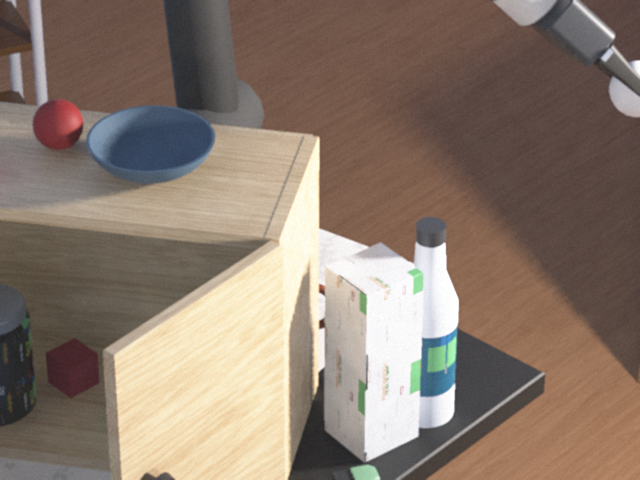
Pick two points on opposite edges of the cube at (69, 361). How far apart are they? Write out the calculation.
Actual span ~ 5.3 cm
Edge pixels: (61, 345), (85, 390)
Apparent span = sqrt((85 - 61)**2 + (390 - 345)**2) = 51 px
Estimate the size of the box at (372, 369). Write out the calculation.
Actual span ~ 22.1 cm
Edge pixels: (372, 458), (374, 245)
Apparent span = sqrt((374 - 372)**2 + (458 - 245)**2) = 213 px
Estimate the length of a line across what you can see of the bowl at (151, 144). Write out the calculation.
Actual span ~ 12.0 cm
Edge pixels: (87, 144), (213, 144)
Apparent span = 213 - 87 = 126 px
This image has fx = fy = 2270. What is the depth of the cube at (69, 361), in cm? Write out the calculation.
Distance = focal length * actual span / apparent span = 2270 * 5.3 / 51 = 235.9 cm
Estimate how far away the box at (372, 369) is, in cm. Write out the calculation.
Distance = focal length * actual span / apparent span = 2270 * 22.1 / 213 = 235.5 cm
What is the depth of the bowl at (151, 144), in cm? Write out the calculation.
Distance = focal length * actual span / apparent span = 2270 * 12.0 / 126 = 216.2 cm
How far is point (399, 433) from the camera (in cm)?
231.1
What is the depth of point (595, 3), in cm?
480.9
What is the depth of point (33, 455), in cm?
229.3
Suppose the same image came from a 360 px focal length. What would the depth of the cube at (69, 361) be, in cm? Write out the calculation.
Distance = focal length * actual span / apparent span = 360 * 5.3 / 51 = 37.4 cm
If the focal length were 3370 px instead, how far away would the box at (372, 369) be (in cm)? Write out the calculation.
Distance = focal length * actual span / apparent span = 3370 * 22.1 / 213 = 349.7 cm
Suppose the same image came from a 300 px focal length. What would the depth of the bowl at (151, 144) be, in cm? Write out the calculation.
Distance = focal length * actual span / apparent span = 300 * 12.0 / 126 = 28.6 cm
